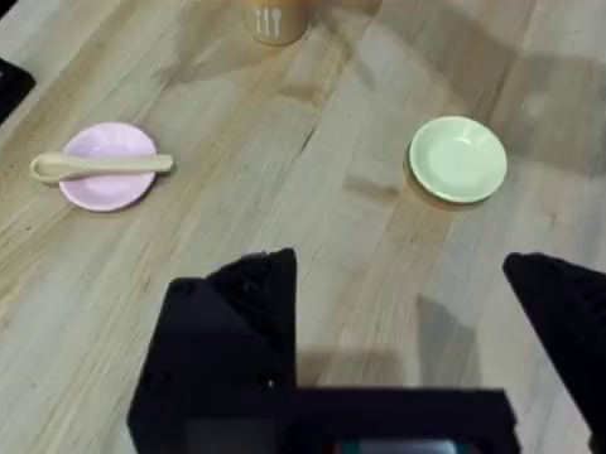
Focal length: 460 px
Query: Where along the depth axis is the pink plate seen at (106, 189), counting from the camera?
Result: 14.4 in
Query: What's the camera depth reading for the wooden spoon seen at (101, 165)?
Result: 14.3 in
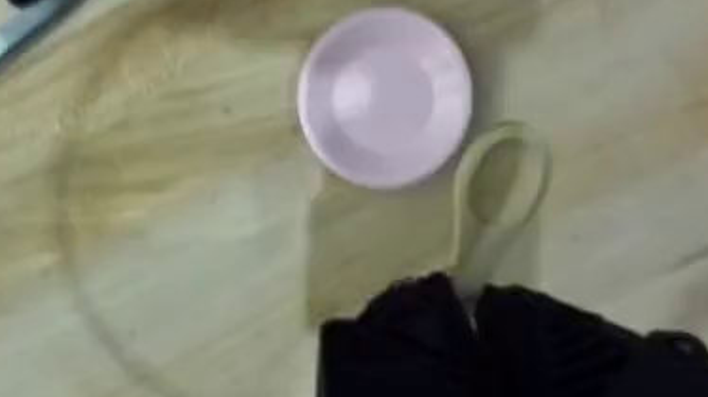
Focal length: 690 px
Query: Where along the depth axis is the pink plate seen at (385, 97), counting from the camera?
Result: 12.8 in
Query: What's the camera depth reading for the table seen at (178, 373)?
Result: 13.3 in
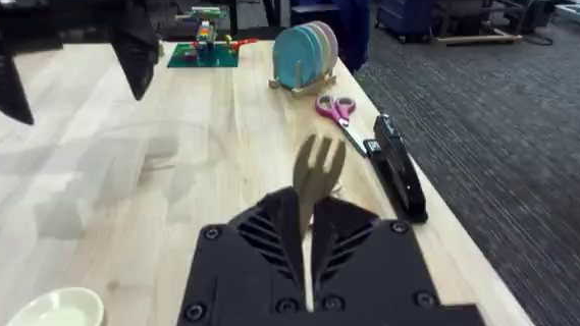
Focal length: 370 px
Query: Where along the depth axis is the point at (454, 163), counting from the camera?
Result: 76.5 in
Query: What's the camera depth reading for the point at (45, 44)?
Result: 15.7 in
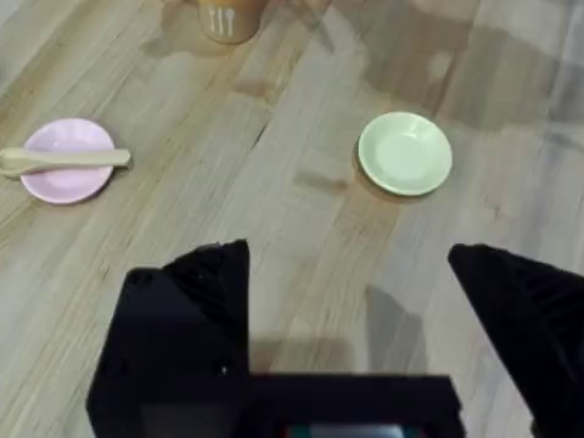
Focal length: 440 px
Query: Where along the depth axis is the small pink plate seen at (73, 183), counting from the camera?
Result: 13.9 in
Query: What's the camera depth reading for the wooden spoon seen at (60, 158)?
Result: 13.8 in
